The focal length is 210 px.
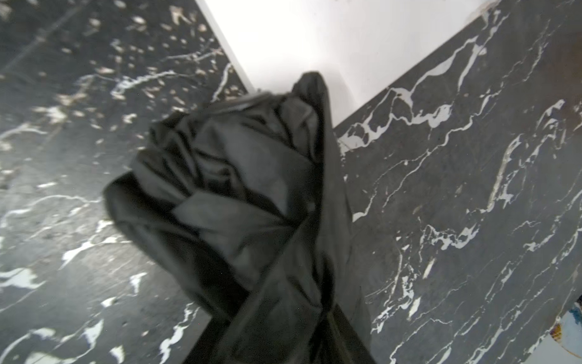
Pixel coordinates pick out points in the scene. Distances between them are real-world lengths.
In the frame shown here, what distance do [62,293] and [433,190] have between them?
232 mm

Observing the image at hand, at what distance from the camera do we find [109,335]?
10.7cm

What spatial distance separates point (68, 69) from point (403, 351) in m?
0.291

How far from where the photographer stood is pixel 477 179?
181mm

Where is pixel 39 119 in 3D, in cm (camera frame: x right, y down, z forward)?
(-10.1, -2.4, 8.0)

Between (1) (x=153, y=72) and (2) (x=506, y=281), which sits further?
(2) (x=506, y=281)

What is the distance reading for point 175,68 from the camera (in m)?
0.093

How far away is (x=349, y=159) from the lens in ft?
0.439

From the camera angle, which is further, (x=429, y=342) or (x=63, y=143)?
(x=429, y=342)

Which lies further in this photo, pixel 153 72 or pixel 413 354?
pixel 413 354

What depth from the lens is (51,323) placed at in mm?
96

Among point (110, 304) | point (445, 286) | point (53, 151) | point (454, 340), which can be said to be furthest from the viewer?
point (454, 340)

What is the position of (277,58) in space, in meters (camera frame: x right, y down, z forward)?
(-0.007, -0.052, 0.096)

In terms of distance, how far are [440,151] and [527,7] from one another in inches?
4.22

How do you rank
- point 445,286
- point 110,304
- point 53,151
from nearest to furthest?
point 53,151
point 110,304
point 445,286

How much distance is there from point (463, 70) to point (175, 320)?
0.235 meters

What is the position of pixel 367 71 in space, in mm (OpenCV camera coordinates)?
(38, -52, 111)

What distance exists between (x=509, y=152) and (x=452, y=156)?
2.62 inches

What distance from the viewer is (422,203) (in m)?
0.165

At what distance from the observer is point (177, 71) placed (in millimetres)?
93

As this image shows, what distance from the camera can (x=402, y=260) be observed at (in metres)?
0.171

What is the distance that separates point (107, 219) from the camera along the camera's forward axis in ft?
0.313

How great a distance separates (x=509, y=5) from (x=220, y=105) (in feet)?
0.663
